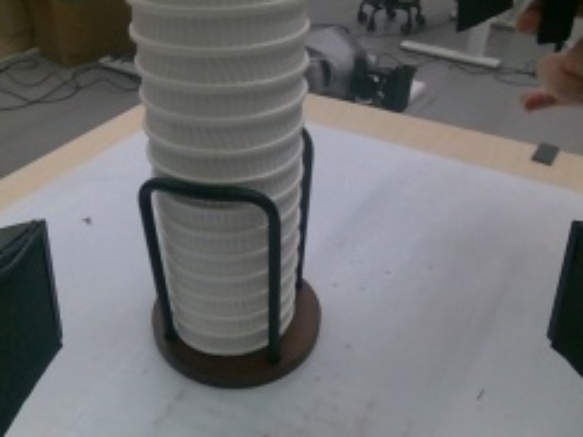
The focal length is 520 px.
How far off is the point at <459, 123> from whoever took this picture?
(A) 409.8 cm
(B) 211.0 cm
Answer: B
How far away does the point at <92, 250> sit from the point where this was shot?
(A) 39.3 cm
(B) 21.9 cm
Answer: A
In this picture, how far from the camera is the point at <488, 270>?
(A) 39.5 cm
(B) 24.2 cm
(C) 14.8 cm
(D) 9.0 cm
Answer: A
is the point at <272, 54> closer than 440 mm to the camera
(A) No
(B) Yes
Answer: B
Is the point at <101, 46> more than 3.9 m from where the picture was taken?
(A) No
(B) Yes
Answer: A
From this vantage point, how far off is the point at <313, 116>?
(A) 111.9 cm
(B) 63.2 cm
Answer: B
